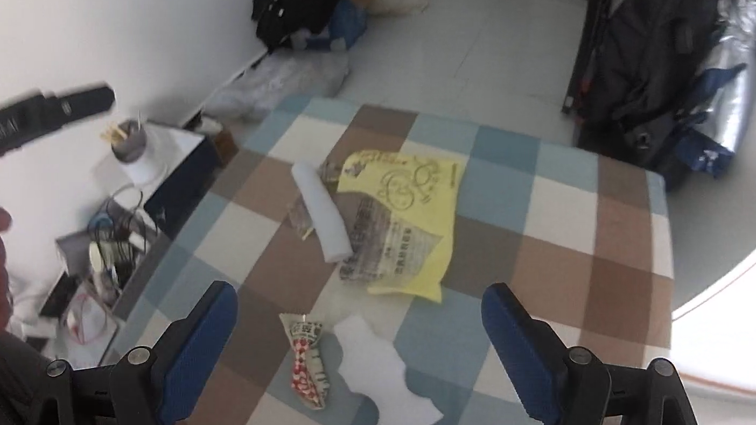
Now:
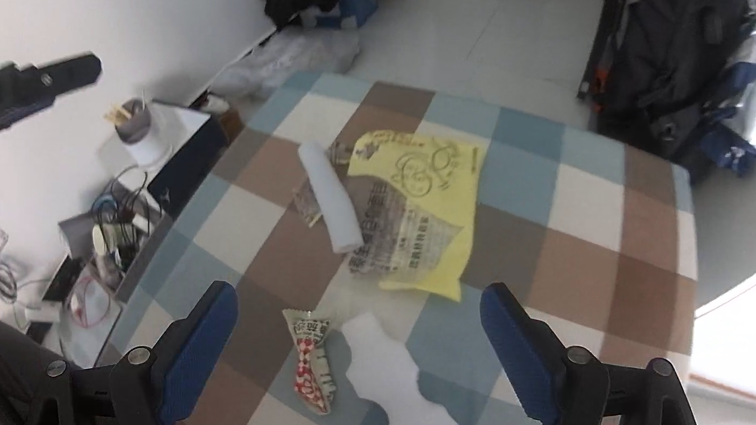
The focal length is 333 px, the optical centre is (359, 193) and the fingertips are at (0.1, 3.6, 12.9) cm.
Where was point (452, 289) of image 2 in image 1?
[434, 292]
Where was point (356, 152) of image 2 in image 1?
[345, 171]
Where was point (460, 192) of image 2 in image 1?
[440, 205]
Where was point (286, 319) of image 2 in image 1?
[283, 323]
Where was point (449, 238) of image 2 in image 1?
[431, 247]
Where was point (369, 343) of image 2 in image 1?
[360, 343]
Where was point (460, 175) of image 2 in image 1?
[440, 189]
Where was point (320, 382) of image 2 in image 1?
[315, 379]
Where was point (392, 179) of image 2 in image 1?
[378, 195]
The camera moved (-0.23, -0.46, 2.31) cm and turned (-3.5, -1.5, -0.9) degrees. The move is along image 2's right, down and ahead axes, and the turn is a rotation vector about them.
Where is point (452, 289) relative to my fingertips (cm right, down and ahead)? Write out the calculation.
Same point in image 1: (434, 292)
Lens distortion: small
With the camera's turn undone = (434, 292) rotated by (3.5, 1.5, 0.9) degrees = (441, 272)
Disparity in y = 272 - 289 = -17 px
Pixels from centre = 272 - 193 = 79 px
Depth = (focal length * move down - pixels from centre * move ahead) / disparity = (333 * (-0.46) - 79 * 2.31) / (-17) = (-153.18 - 182.49) / (-17) = -335.67 / (-17) = 19.7 cm
Right of the camera: about 5.8 cm
Down from the camera: about 6.0 cm
Offset = (right, down, depth) - fingertips = (5.8, 6.0, 19.7) - (0.1, 3.6, 12.9) = (5.7, 2.4, 6.8) cm
Between the fingers? no
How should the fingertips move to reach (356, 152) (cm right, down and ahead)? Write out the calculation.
Same point in image 1: (345, 171)
Lens distortion: small
With the camera's turn undone = (345, 171) rotated by (3.5, 1.5, 0.9) degrees = (354, 150)
Disparity in x = 354 - 356 = -2 px, too small to triangulate
Depth: about 27.1 cm
Right of the camera = (x - centre x) * depth / focal length = (356 - 359) * 27.1 / 333 = -0.2 cm
Down from the camera = (y - centre y) * depth / focal length = (152 - 193) * 27.1 / 333 = -3.3 cm
Offset = (right, down, depth) - fingertips = (-0.2, -3.3, 27.1) - (0.1, 3.6, 12.9) = (-0.3, -6.9, 14.2) cm
Between the fingers? no
